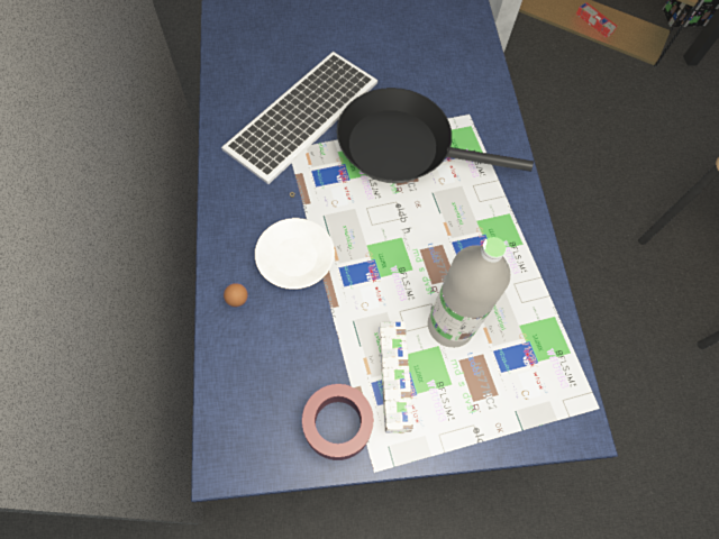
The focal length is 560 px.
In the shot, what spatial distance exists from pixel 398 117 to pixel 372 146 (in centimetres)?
9.9

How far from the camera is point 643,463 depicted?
1.599 m

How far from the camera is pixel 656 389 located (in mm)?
1693

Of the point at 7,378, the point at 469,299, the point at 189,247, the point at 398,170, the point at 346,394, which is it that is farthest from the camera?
the point at 189,247

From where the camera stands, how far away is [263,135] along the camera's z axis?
1.187 meters

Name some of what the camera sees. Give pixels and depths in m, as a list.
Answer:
- box (396, 377): 0.954 m
- keyboard (298, 117): 1.211 m
- ball (235, 294): 1.003 m
- plate (294, 253): 1.083 m

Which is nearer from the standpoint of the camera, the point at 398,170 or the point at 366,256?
the point at 366,256

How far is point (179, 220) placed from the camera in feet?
4.845

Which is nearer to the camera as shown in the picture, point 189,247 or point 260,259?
point 260,259

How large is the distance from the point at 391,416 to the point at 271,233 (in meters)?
0.413

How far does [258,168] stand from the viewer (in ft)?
3.773

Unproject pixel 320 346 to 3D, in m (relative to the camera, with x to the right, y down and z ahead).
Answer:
(-0.069, 0.138, 1.011)

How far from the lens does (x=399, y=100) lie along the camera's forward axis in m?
1.228

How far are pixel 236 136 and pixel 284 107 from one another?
12.5 cm

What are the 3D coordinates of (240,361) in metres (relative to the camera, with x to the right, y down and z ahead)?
(-0.209, 0.161, 0.994)

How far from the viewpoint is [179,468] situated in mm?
1291

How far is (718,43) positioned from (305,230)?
218.3 centimetres

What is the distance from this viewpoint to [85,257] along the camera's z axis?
33.54 inches
